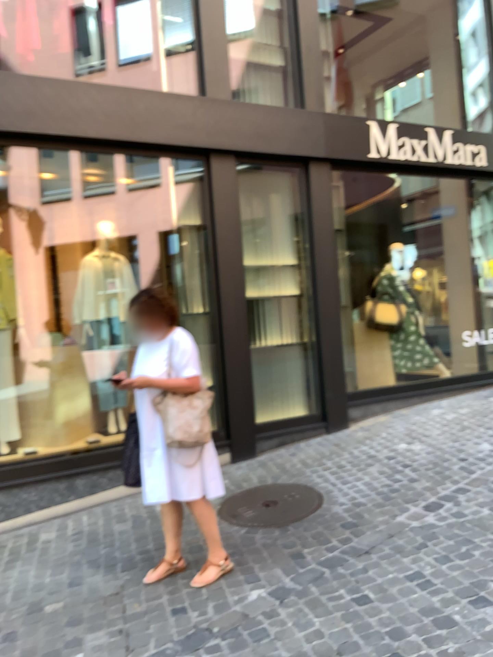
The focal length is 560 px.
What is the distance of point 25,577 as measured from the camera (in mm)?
3301

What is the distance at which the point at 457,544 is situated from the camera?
2908mm

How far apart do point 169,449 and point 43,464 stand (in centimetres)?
180

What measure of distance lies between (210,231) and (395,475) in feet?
8.45

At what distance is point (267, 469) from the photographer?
460 centimetres

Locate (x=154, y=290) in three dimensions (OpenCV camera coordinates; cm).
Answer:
(-52, -21, 312)

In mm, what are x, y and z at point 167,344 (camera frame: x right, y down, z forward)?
(-429, 92, 2963)

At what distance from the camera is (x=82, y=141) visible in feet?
14.5

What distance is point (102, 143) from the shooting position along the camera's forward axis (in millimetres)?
4531

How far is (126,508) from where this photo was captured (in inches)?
162

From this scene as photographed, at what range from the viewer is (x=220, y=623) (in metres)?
2.58

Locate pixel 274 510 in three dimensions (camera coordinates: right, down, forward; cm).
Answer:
(18, 125, 377)

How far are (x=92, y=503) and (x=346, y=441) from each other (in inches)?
87.6

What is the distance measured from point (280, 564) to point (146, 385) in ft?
4.00

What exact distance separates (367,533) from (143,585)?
1.29 meters

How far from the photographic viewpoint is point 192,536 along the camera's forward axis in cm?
343

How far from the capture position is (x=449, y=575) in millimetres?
2625
